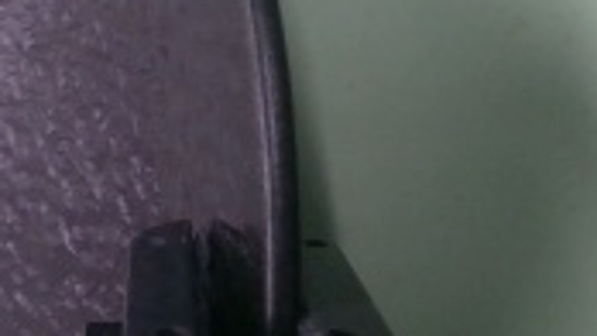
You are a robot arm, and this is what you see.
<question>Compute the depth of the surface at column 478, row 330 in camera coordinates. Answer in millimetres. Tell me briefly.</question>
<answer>Maybe 129 millimeters.</answer>
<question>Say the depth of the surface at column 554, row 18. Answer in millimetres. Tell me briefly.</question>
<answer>The surface at column 554, row 18 sits about 126 millimeters away.</answer>
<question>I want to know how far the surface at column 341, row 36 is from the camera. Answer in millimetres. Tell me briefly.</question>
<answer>Around 147 millimeters.</answer>
